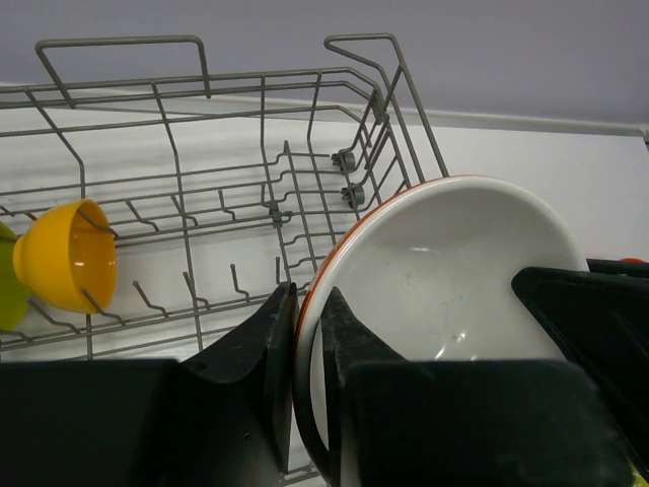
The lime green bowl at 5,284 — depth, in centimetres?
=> 38.6 centimetres
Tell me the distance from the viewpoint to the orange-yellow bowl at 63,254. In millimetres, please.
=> 330 millimetres
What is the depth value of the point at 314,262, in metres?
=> 0.479 metres
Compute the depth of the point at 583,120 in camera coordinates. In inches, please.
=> 26.7 inches
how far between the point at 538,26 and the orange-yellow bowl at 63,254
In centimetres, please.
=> 58.2 centimetres
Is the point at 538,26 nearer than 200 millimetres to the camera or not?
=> No
